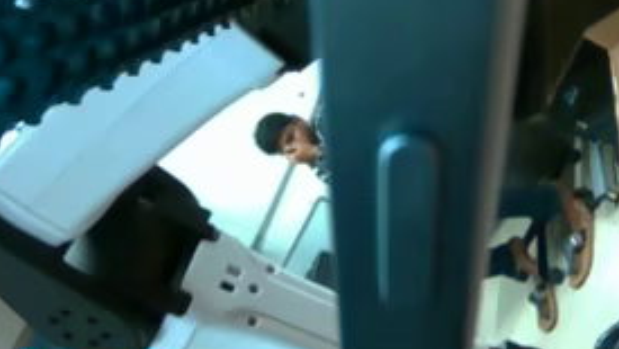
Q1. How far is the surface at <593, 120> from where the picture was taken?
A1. 230.3 cm

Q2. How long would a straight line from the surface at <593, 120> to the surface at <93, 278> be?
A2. 220.6 cm

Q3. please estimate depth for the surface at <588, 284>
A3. 231.1 cm

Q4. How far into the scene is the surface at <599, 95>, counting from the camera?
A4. 220.6 cm

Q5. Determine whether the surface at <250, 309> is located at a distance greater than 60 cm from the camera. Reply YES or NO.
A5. NO

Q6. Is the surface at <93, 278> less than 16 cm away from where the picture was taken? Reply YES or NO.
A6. NO

